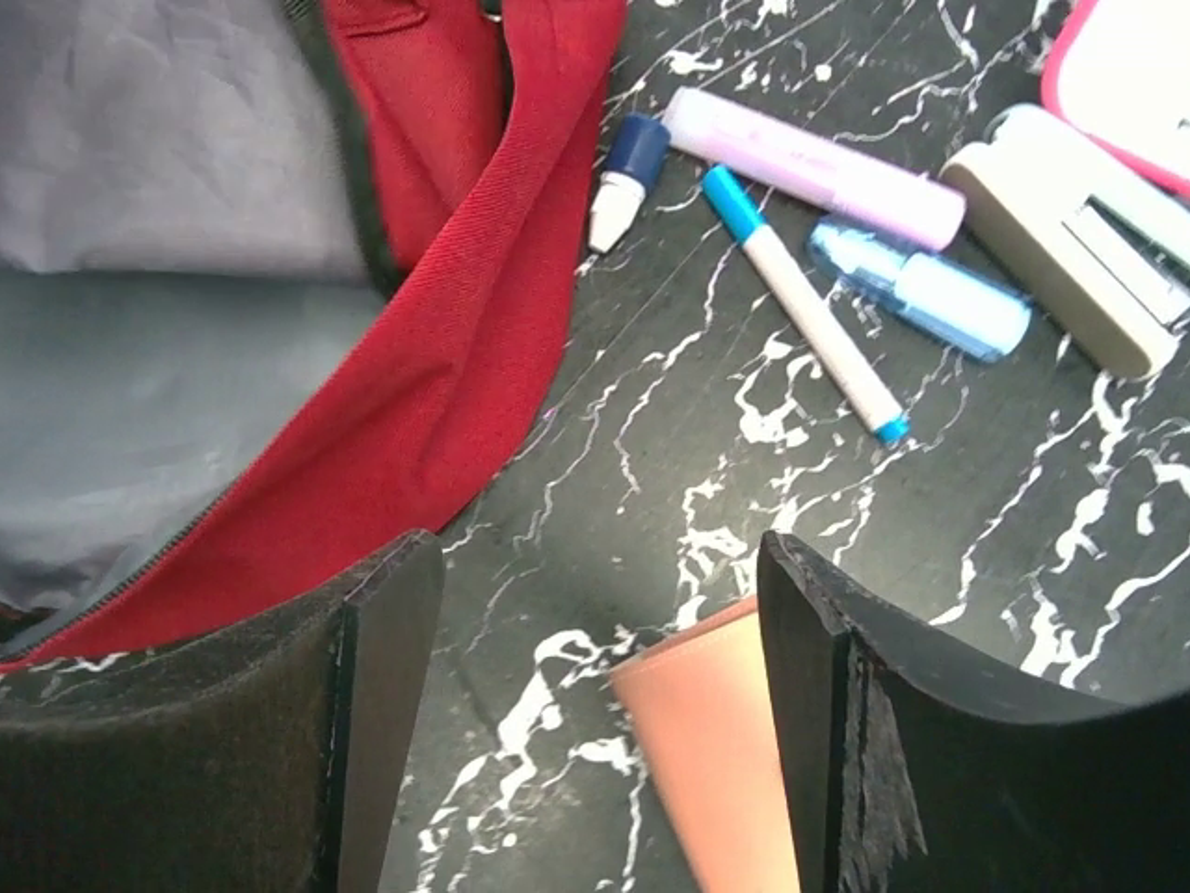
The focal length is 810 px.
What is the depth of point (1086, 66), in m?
0.284
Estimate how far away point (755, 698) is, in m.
0.263
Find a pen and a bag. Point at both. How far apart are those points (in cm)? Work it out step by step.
Pen: pixel (869, 395), depth ≈ 29.3 cm
Bag: pixel (157, 423), depth ≈ 27.8 cm
Offset in the image plane ≈ 25.1 cm
Depth offset = 29.3 - 27.8 = 1.5 cm
Distance = sqrt(offset in the image plane^2 + depth offset^2) = sqrt(25.1^2 + 1.5^2) = 25.1 cm
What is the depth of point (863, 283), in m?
0.301
